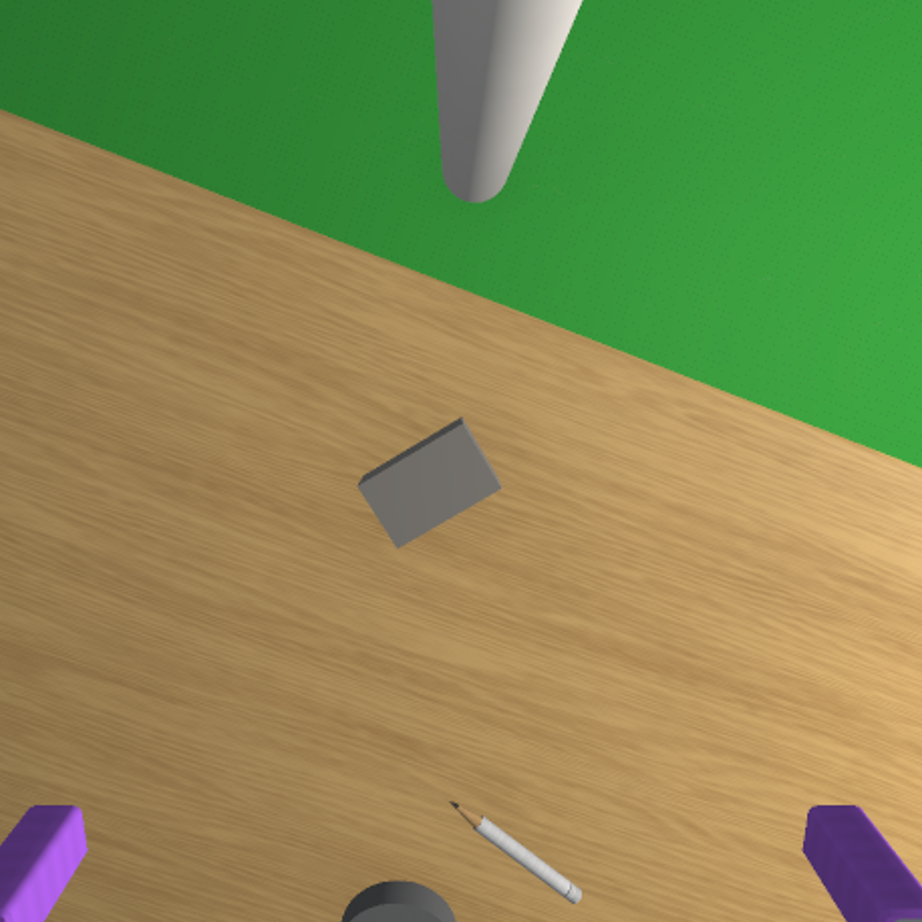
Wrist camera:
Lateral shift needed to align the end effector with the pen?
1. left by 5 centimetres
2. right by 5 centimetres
2. right by 5 centimetres
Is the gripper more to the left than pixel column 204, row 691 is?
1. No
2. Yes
1. No
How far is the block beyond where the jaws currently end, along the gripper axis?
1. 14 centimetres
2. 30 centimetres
2. 30 centimetres
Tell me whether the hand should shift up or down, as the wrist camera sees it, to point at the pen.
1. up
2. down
2. down
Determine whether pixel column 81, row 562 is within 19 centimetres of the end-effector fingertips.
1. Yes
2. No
2. No
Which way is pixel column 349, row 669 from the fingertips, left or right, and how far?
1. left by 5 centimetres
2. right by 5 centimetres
1. left by 5 centimetres
